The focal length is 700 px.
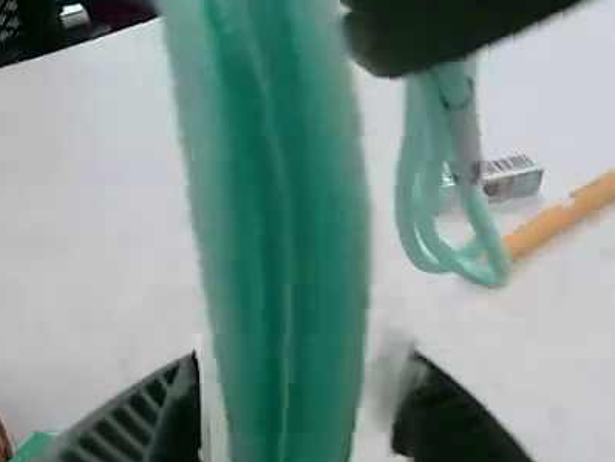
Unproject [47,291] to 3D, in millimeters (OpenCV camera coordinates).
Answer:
(-112, 26, 293)

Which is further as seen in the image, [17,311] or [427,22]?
[17,311]

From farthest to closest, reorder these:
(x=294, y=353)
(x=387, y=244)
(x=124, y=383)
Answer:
(x=387, y=244) > (x=124, y=383) > (x=294, y=353)

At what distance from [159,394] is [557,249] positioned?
325 mm

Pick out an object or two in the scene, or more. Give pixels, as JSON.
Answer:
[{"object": "teal pouch", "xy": [272, 173]}]

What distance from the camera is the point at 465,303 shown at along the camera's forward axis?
0.359 m

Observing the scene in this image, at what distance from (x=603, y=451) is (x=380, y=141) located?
0.729 feet

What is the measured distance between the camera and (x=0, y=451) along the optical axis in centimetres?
23.7

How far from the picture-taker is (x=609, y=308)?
0.369 metres

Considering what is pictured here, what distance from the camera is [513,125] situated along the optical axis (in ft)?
1.603

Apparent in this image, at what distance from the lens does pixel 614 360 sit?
0.344m

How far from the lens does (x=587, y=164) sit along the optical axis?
46.5 cm

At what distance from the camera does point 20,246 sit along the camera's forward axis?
1.011ft

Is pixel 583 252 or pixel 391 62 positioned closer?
pixel 391 62

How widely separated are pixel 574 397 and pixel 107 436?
269 millimetres

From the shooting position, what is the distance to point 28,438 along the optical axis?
0.241m

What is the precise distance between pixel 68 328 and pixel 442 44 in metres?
0.213

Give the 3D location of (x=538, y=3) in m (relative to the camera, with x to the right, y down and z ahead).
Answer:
(0.033, -0.033, 0.106)
